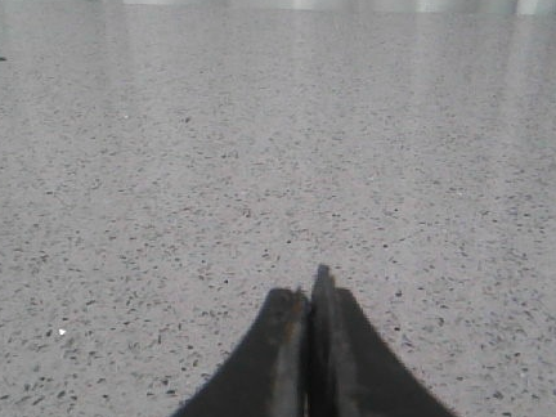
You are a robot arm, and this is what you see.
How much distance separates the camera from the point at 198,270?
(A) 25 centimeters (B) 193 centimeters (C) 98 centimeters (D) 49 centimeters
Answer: A
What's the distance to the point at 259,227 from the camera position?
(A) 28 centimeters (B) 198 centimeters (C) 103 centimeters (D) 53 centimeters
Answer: A
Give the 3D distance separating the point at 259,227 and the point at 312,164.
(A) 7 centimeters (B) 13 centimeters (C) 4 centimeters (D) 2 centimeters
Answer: A
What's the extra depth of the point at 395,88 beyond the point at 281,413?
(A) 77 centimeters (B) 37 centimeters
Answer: B
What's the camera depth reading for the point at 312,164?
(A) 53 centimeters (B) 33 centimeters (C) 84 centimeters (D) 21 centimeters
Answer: B
